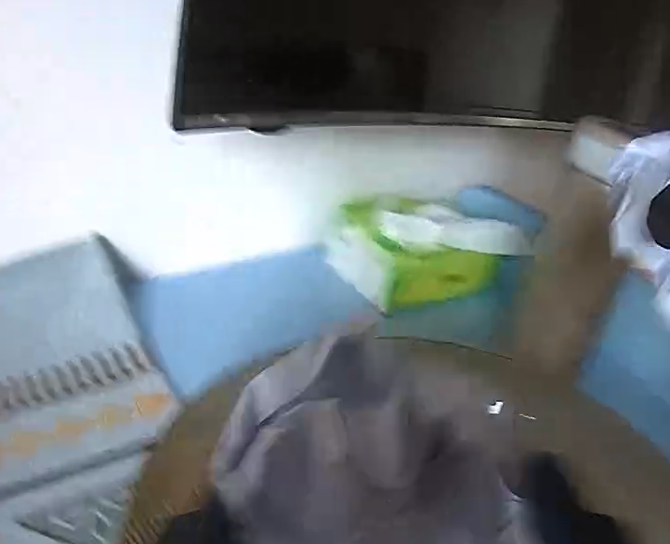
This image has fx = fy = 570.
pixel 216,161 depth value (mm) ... 459
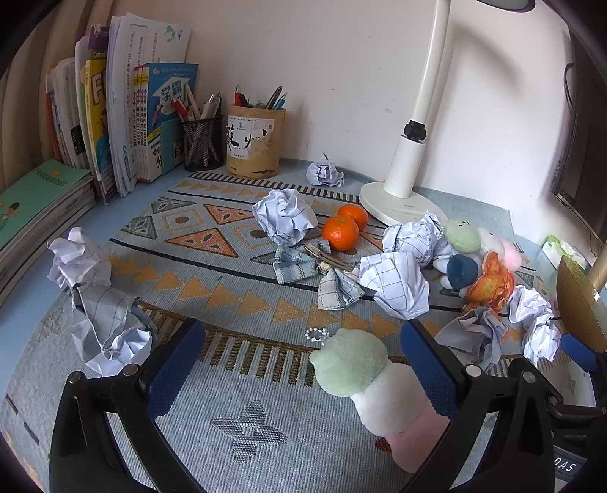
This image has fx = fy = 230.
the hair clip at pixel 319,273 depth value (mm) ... 221
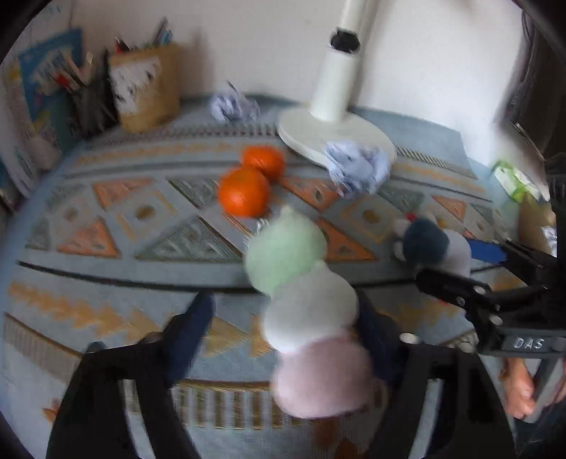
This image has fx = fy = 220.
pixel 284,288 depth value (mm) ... 104
